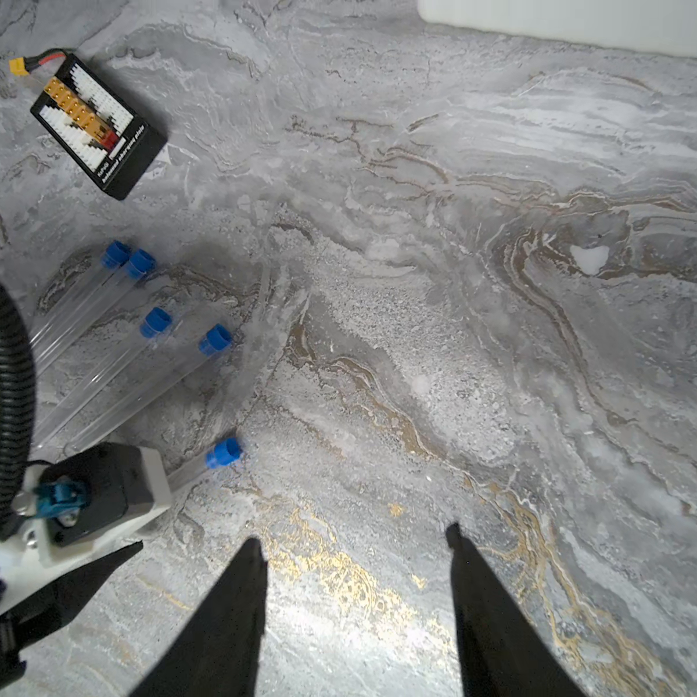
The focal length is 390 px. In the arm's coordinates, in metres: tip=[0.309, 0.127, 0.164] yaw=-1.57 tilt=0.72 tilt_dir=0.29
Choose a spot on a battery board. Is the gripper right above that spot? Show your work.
Battery board: pixel (101, 122)
Where the gripper would land: (424, 488)
Error right in the picture ≈ -0.270 m
Error up in the picture ≈ 0.276 m
Picture right, in the arm's axes = (cos(yaw), sin(yaw)) = (cos(-1.57), sin(-1.57)) = (0.001, -1.000)
Picture up, in the arm's axes = (-sin(yaw), cos(yaw)) = (1.000, 0.001)
Move = error right × picture right + error up × picture up = -0.270 × (0.001, -1.000) + 0.276 × (1.000, 0.001) = (0.276, 0.270) m
Target = tip + move = (0.309, 0.127) + (0.276, 0.270) = (0.585, 0.397) m
Length of the move = √(0.276² + 0.270²) = 0.386 m
Lined up (within 0.02 m)? 0.386 ≥ 0.02, so no
